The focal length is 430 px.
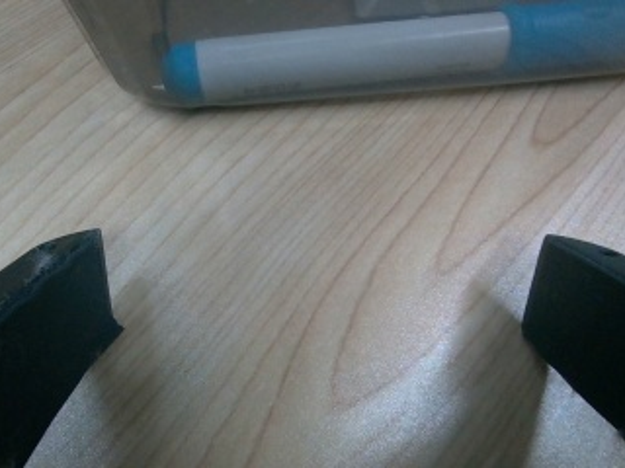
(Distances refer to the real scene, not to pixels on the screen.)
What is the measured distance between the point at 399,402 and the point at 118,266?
7.3 cm

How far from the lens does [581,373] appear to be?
0.077 m

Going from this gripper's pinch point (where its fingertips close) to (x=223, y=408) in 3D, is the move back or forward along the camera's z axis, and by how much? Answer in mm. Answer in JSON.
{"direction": "back", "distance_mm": 24}

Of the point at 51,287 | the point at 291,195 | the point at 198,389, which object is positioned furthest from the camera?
the point at 291,195

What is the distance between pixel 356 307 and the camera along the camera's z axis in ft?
0.336

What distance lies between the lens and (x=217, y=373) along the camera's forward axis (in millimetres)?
93

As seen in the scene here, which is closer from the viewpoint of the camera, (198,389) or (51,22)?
(198,389)

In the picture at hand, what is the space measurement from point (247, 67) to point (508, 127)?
3.07 inches

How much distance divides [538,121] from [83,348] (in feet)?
0.438

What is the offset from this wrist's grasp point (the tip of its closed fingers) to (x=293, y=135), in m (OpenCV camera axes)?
(-0.006, -0.036, 0.007)

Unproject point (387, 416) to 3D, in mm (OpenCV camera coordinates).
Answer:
(16, 39, 93)

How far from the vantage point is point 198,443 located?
87mm

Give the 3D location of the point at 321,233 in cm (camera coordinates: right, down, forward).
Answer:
(0.2, 0.0, 10.9)

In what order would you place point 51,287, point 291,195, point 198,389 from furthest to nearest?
point 291,195 > point 198,389 > point 51,287

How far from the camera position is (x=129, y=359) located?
0.092 m

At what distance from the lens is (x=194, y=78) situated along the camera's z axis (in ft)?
0.353

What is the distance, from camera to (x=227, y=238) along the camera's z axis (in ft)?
0.349

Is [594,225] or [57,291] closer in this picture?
[57,291]

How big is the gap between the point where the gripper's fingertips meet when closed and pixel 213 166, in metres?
0.038

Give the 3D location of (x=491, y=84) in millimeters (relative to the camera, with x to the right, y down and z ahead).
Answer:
(53, -44, 130)

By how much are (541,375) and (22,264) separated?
10.8 cm

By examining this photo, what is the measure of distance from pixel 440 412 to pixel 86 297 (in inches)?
3.01

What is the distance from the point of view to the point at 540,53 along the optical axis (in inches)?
4.76

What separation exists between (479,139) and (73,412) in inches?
4.93

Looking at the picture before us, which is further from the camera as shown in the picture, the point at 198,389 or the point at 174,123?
the point at 174,123

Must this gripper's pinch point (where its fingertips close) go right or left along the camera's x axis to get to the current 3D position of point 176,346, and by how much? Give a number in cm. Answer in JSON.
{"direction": "left", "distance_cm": 3.1}

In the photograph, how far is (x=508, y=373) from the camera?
9.9cm
